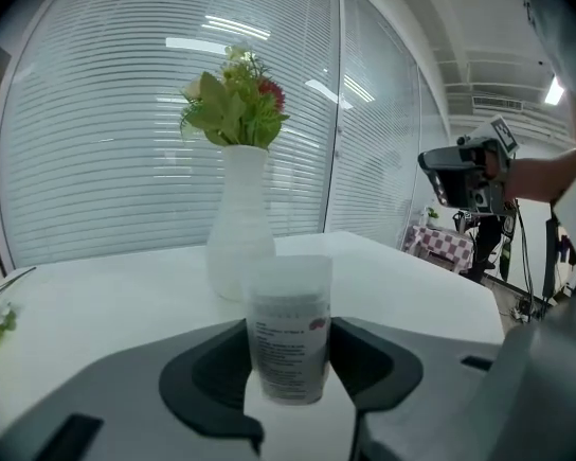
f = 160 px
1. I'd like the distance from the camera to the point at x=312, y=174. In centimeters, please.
57.5 cm
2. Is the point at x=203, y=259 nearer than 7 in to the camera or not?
nope
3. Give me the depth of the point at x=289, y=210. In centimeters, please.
55.5 cm
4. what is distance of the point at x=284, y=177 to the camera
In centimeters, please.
51.6 cm
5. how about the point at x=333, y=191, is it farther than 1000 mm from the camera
nope
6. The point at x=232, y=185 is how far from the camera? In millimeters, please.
180 mm
